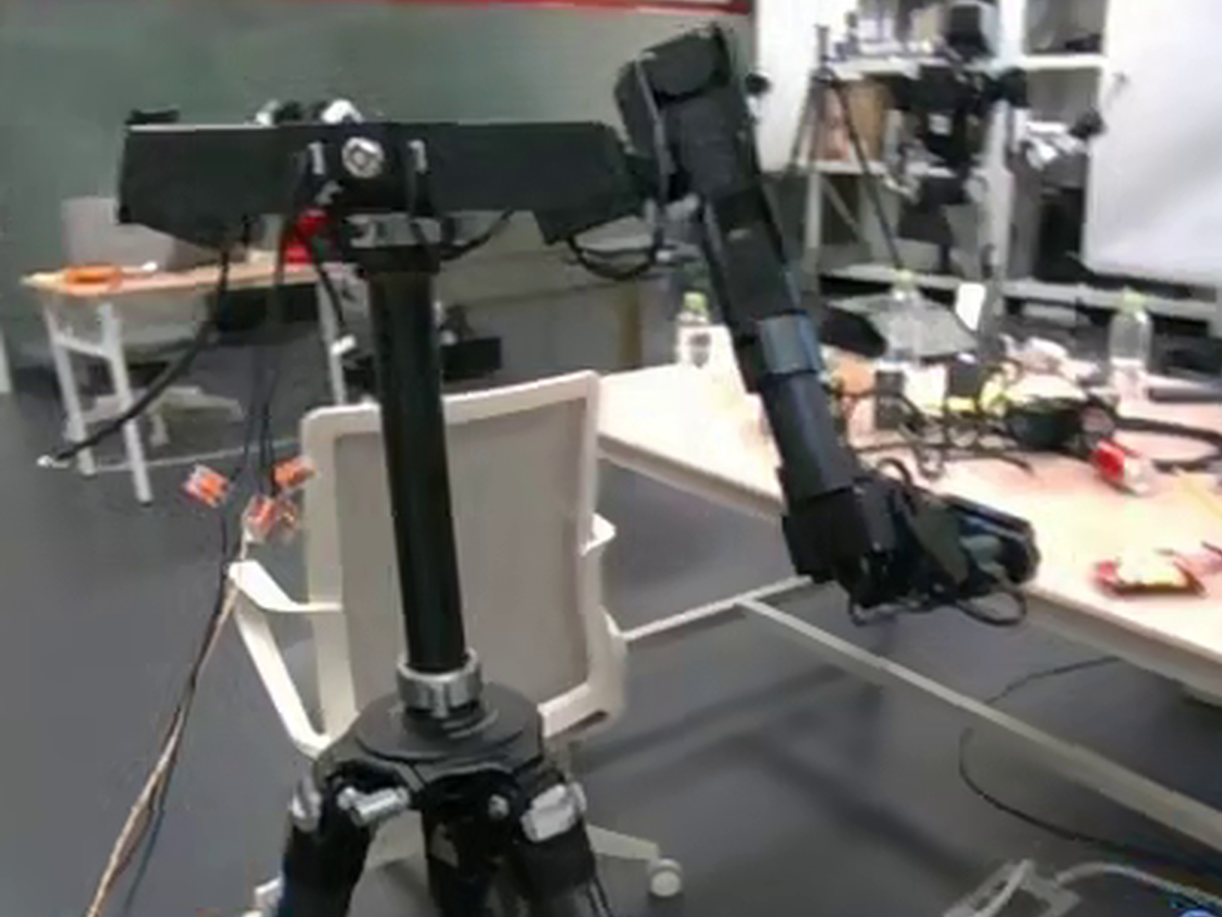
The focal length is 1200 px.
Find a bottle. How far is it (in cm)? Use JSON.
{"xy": [1128, 353], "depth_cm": 214.9}
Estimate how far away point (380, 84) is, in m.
6.656
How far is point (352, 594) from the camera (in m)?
1.627
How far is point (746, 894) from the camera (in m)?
2.112
